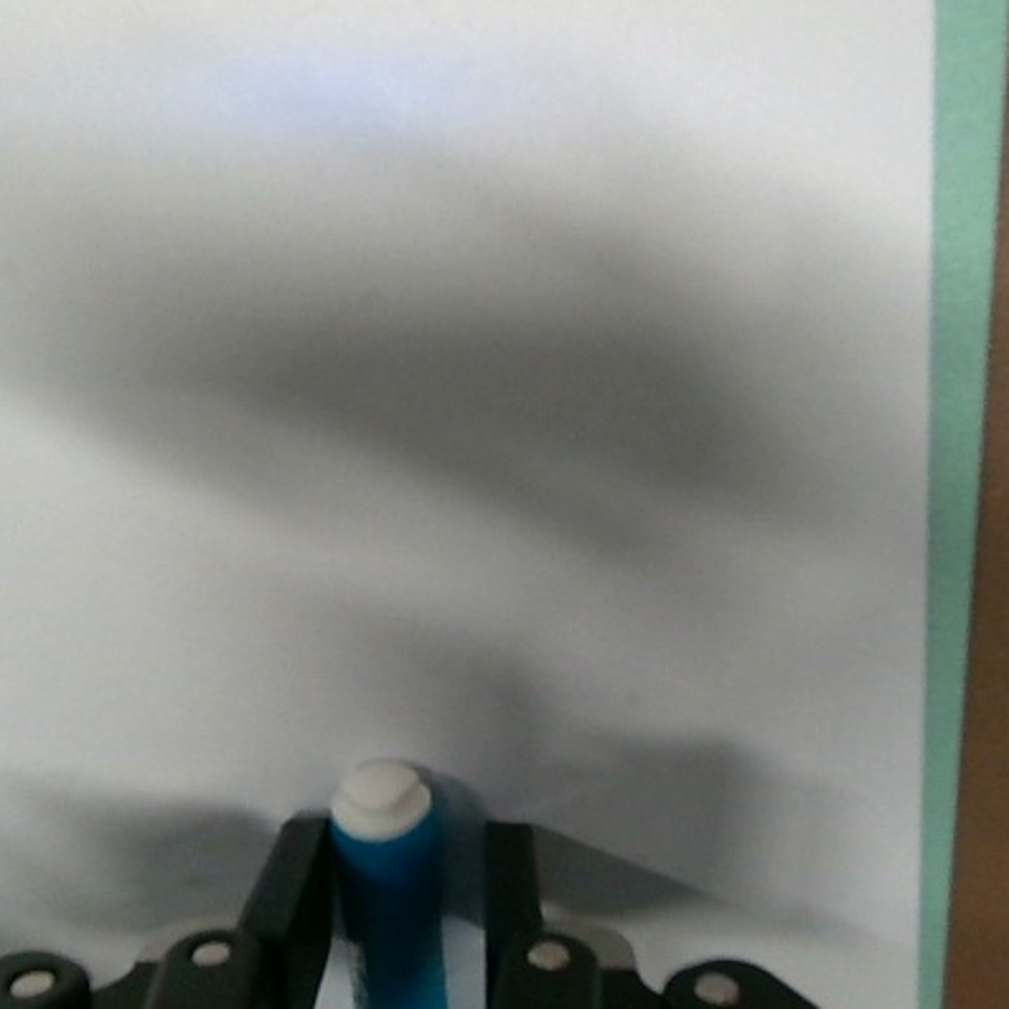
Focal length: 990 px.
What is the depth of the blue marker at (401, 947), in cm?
14.8
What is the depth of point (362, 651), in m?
0.152
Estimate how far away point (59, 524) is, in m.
0.149
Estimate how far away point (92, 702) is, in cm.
15.7
